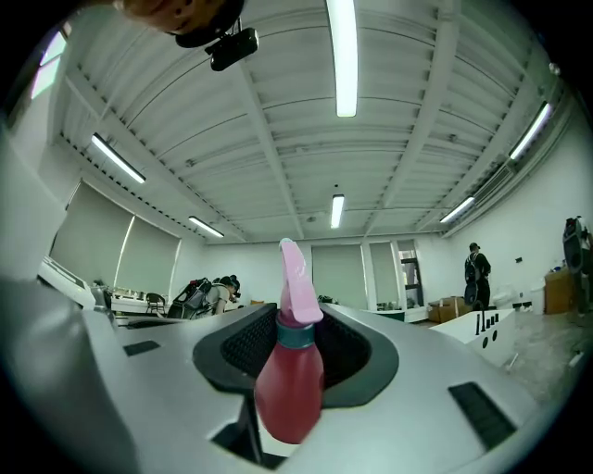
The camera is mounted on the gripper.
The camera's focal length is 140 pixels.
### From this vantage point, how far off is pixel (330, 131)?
147.0 centimeters

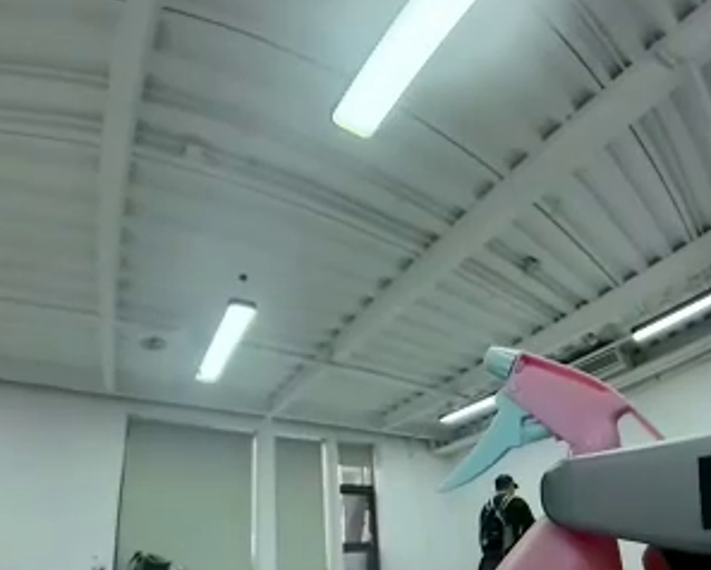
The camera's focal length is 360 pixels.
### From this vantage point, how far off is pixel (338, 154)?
193.3 centimeters

